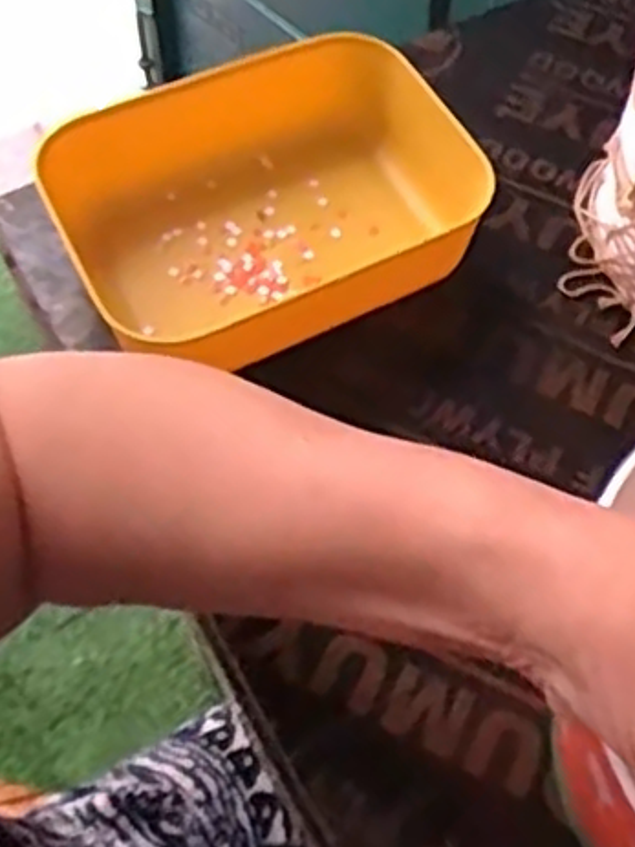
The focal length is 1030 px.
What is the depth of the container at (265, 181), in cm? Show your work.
Edges: (86, 293), (468, 131)
Physical size: about 20.5 cm
Apparent size = sqrt((468 - 86)^2 + (293 - 131)^2) = 415 px
Depth = focal length * physical size / apparent size = 1030 * 20.5 / 415 = 50.9 cm
